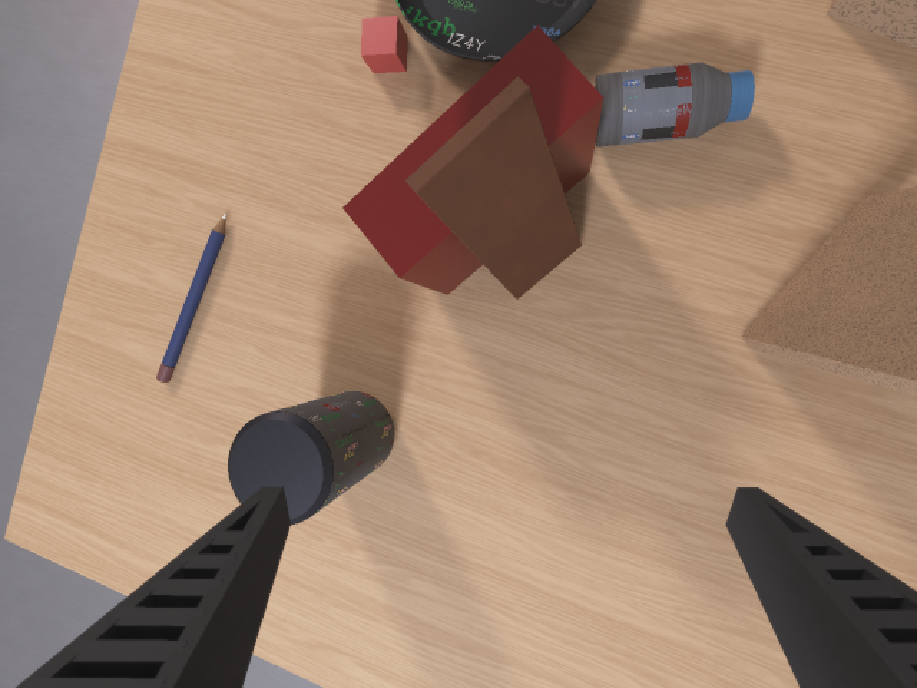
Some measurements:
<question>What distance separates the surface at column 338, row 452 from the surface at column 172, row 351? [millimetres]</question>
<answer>218</answer>
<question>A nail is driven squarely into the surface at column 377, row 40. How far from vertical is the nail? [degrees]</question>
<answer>0</answer>
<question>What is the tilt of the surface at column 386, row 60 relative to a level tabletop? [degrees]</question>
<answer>88</answer>
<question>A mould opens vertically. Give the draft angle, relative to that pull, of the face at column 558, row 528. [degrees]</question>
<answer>90</answer>
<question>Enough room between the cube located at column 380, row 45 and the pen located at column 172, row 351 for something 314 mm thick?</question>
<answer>no</answer>
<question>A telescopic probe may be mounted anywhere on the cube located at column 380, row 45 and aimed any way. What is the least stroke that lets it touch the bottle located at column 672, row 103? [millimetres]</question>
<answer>143</answer>
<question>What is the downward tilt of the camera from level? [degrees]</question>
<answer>79</answer>
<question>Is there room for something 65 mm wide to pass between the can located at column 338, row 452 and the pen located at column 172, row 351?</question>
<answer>yes</answer>
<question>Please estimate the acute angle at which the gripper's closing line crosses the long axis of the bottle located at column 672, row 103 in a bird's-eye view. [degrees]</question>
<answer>2</answer>
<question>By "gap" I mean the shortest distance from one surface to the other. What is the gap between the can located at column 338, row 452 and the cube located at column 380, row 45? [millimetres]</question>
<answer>248</answer>
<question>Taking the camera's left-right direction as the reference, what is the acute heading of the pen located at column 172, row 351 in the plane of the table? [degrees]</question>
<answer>66</answer>
